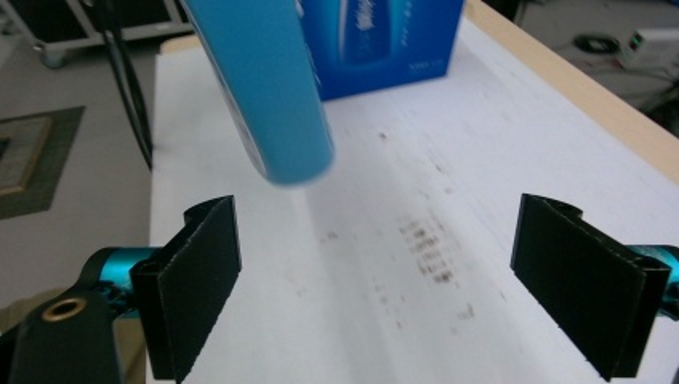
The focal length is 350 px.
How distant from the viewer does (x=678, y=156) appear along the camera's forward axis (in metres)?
0.379

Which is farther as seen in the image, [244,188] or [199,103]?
[199,103]

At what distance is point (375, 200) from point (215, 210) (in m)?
0.263

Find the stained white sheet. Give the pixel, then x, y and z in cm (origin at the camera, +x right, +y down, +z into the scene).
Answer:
(417, 223), at (7.3, 2.9, 32.3)

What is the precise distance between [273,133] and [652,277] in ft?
0.429

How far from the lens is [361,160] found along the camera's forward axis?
1.238 feet

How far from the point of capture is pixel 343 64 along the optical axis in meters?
0.416

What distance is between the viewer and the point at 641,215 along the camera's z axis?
32.0 cm

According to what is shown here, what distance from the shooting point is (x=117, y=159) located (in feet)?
4.680

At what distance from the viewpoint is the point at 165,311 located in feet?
0.210

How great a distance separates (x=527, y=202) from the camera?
0.094 m

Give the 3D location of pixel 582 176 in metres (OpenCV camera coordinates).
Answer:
(0.248, -0.015, 0.352)

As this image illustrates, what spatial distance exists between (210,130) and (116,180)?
3.859 ft

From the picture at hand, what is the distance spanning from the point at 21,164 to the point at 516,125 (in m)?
1.833

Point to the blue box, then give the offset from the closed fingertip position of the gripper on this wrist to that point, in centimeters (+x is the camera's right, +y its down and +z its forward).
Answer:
[393,40], offset (5.5, -18.5, 29.8)

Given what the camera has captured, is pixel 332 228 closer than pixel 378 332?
No

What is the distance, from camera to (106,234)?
1.188 meters

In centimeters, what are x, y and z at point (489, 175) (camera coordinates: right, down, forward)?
(15.5, -1.7, 35.8)

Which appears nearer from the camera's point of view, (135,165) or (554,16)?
(135,165)
